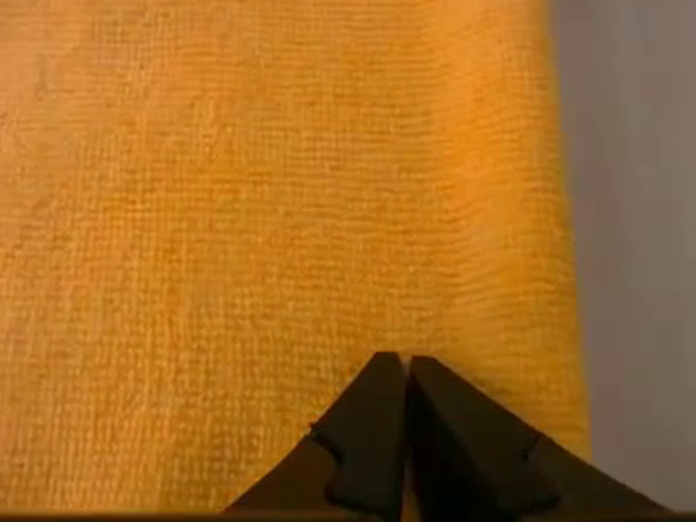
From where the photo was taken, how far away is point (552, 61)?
4.74 inches

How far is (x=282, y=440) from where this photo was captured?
102mm

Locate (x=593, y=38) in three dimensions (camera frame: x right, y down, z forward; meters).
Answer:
(0.051, -0.046, 0.131)

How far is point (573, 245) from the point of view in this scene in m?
0.110

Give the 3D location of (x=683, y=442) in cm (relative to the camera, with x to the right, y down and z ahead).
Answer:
(5.7, 3.1, 10.7)

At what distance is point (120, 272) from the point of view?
0.367 feet

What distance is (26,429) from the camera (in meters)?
0.104

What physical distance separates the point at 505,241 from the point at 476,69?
35 millimetres

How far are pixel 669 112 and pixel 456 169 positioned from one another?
1.86 inches

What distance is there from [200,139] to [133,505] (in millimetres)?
65

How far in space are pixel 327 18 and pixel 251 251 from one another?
50 mm

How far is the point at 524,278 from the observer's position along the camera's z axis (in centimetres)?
10.6

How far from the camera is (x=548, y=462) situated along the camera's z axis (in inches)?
2.64

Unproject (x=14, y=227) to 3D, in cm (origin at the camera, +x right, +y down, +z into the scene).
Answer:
(-6.1, -0.6, 11.5)

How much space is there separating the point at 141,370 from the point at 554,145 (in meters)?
0.082

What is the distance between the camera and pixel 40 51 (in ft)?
0.411

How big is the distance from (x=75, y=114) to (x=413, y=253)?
70 millimetres

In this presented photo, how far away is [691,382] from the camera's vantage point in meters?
0.110
